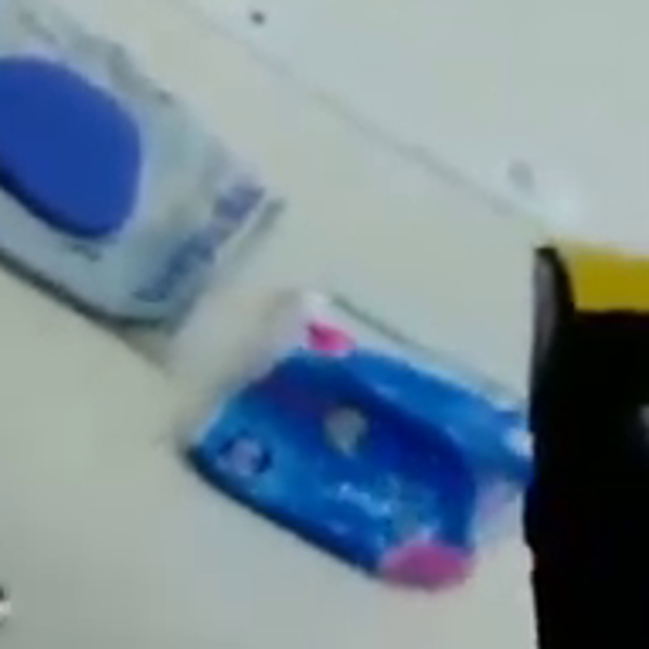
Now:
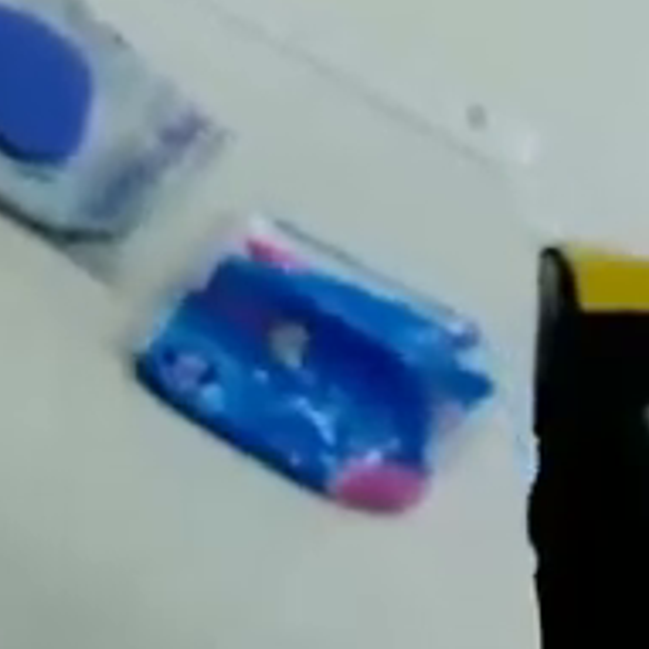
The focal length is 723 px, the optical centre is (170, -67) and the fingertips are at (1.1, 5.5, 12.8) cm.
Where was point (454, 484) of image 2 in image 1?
[499, 560]
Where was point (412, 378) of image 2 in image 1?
[461, 458]
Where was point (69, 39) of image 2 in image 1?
[114, 97]
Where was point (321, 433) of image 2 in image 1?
[372, 515]
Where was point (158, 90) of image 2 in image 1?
[207, 154]
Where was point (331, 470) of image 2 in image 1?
[381, 550]
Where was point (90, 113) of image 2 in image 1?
[138, 182]
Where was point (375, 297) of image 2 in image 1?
[426, 375]
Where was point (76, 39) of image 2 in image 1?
[121, 97]
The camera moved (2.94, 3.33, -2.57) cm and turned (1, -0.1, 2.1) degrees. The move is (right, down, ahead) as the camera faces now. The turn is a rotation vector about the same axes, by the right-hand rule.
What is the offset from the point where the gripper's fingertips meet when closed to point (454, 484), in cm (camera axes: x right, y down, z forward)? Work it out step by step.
In image 1: (499, 560)
Lens distortion: too large to triangulate
Depth by eye ~ 21.9 cm
Right of the camera ~ 11.9 cm
Down from the camera ~ 23.1 cm
From the fingertips = (right, down, depth) - fingertips = (11.9, 23.1, 21.9) - (1.1, 5.5, 12.8) = (10.8, 17.6, 9.1) cm
If I closed now, would that point be between the fingertips? no
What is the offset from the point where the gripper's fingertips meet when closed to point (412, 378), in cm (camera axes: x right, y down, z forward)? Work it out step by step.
In image 1: (461, 458)
Lens distortion: too large to triangulate
Depth by eye ~ 23.9 cm
Right of the camera ~ 9.7 cm
Down from the camera ~ 17.9 cm
From the fingertips = (right, down, depth) - fingertips = (9.7, 17.9, 23.9) - (1.1, 5.5, 12.8) = (8.6, 12.4, 11.1) cm
If I closed now, would that point be between the fingertips? no
